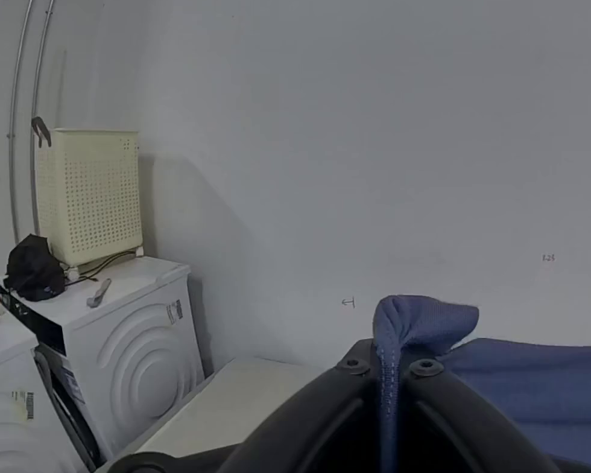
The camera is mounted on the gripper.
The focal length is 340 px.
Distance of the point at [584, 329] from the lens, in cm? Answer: It's about 81.6 centimeters away.
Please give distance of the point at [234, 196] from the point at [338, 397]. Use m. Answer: Straight line: 1.214 meters.
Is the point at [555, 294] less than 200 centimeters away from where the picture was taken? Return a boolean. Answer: True
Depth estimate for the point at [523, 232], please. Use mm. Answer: Looks like 855 millimeters.
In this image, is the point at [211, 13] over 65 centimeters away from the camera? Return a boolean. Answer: True
